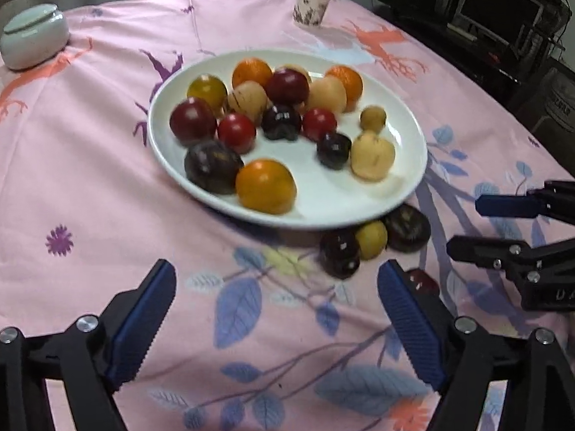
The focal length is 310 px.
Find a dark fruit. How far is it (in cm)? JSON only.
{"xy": [335, 146], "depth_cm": 24.7}
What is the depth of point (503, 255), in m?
0.13
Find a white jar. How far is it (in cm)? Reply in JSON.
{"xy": [36, 34], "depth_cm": 33.6}
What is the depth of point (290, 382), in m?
0.14
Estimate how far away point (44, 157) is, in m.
0.24
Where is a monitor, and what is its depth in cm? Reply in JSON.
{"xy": [495, 7], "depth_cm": 101.4}
